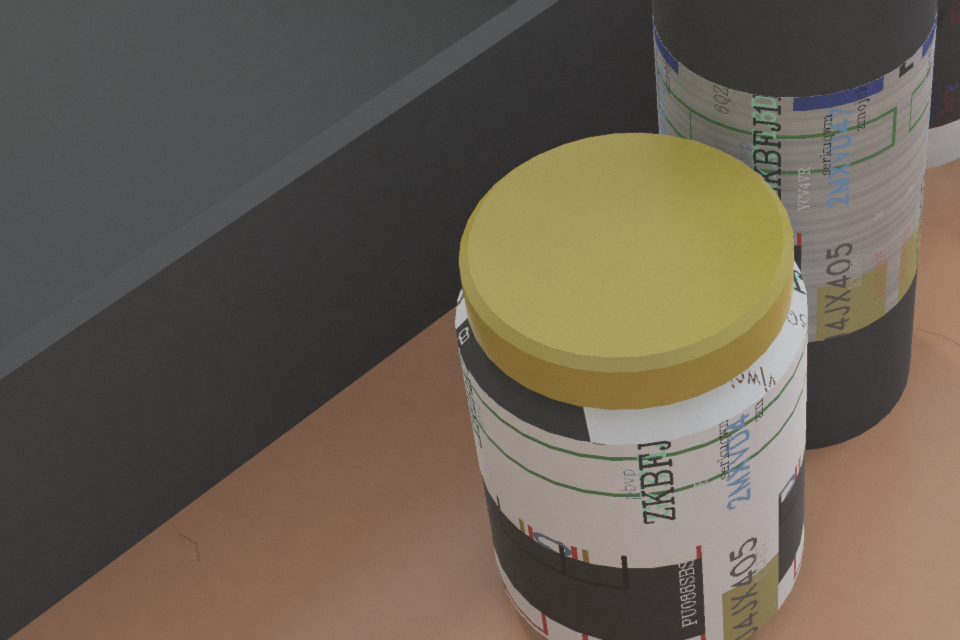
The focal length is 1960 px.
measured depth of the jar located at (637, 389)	37.3 cm.
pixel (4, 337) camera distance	53.5 cm.
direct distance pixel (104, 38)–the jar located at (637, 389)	30.7 cm.
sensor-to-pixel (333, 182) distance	46.8 cm.
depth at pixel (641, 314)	37.6 cm.
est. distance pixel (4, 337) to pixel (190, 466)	8.3 cm.
